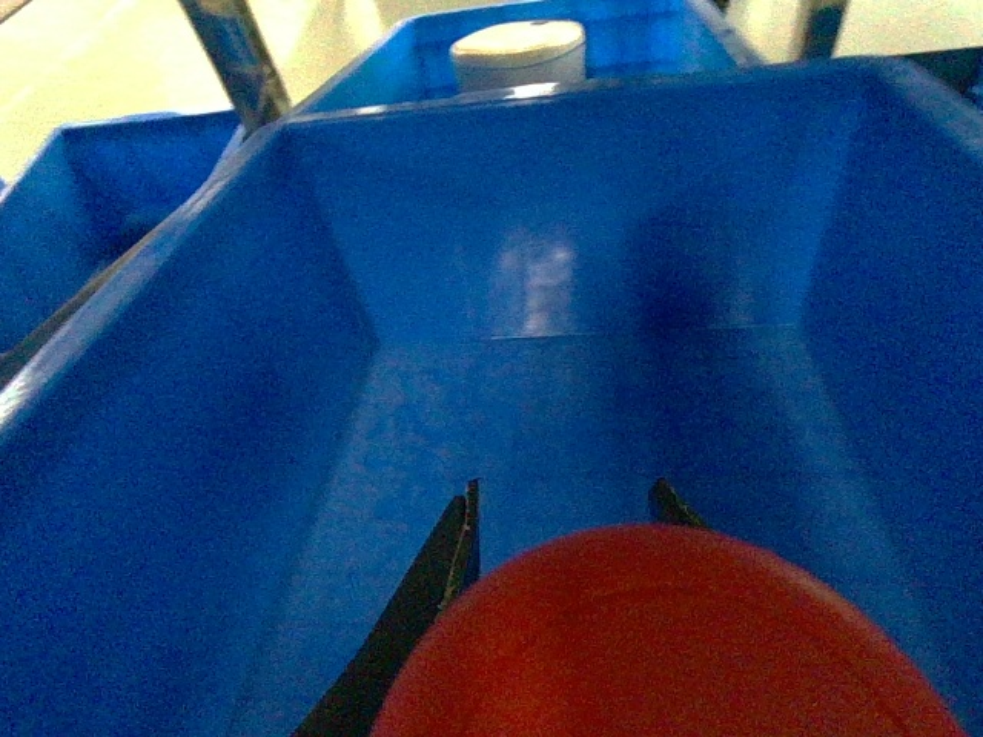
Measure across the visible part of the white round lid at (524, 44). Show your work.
Physical size ≈ 14.1 cm
Opposite edges: (451, 50), (585, 39)
Size in the image = sqrt((585 - 451)^2 + (50 - 39)^2) = 134 px
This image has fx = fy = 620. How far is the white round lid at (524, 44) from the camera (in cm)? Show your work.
Distance from the camera = focal length * physical size / size in the image = 620 * 14.1 / 134 = 65.2 cm
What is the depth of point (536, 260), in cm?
40.6
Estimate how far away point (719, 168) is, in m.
0.35
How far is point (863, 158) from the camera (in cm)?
31.3
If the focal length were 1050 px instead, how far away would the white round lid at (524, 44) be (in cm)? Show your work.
Distance from the camera = focal length * physical size / size in the image = 1050 * 14.1 / 134 = 110.5 cm
